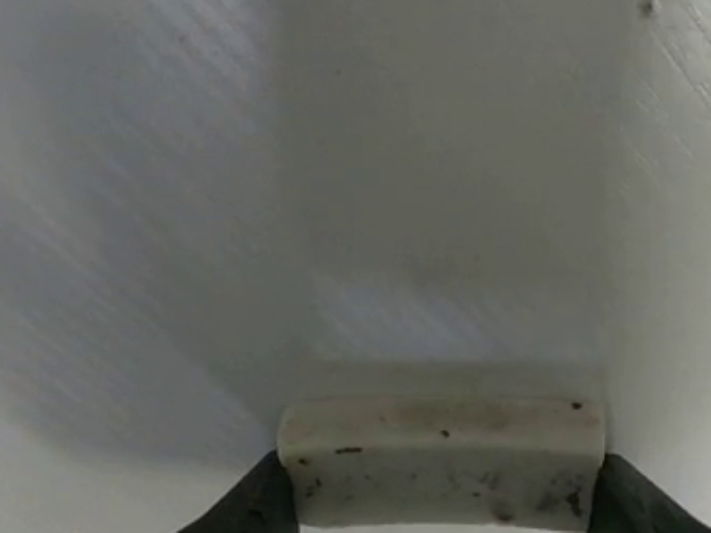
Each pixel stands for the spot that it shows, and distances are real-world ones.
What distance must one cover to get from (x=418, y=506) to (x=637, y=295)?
1.97 inches

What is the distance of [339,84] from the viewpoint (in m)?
0.107

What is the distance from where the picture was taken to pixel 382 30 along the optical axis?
10.3cm

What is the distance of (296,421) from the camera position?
0.137 m

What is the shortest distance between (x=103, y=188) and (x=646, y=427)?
0.302 feet

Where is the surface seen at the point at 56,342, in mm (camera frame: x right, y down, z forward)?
(-47, 12, 138)

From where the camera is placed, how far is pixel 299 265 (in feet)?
0.407

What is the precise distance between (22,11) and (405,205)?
5.2cm

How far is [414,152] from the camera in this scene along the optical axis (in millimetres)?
111

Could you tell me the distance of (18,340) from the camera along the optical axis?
13.9 cm

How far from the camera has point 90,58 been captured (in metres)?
0.110

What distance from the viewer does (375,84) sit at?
107mm

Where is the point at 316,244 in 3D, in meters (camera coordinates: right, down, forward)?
(-0.005, -0.003, 0.122)

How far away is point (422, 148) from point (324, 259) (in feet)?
0.075

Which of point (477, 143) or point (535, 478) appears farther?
point (535, 478)

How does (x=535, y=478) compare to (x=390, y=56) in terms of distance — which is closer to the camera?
(x=390, y=56)

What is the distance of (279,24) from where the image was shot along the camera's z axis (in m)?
0.104

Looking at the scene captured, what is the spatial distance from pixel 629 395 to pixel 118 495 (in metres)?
0.096

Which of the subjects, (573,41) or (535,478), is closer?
(573,41)

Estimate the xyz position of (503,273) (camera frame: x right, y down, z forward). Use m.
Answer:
(0.022, 0.001, 0.121)

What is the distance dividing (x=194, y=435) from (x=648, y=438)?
78 mm
